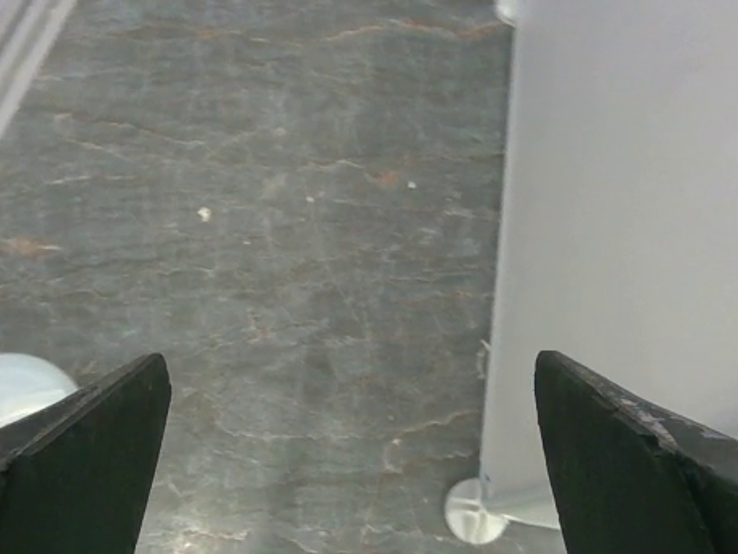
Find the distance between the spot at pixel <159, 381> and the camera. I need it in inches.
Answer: 5.6 in.
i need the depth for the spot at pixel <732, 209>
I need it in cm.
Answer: 17.9 cm.
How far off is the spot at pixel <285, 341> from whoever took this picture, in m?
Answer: 0.392 m.
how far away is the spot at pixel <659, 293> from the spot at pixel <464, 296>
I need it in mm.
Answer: 213 mm.
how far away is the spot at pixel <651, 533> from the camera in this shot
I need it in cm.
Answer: 8.7 cm.
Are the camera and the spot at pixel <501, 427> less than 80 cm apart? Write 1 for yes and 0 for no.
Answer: 1
